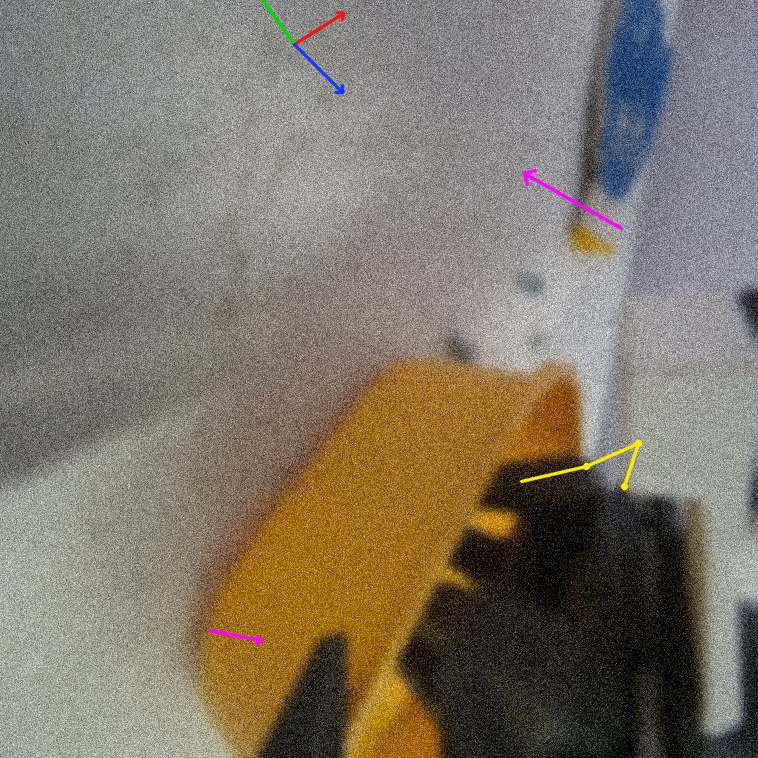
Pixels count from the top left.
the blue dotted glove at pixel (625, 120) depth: 314 mm
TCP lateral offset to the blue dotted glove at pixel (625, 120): 155 mm to the right
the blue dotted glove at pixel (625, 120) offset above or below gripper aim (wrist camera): 108 mm up
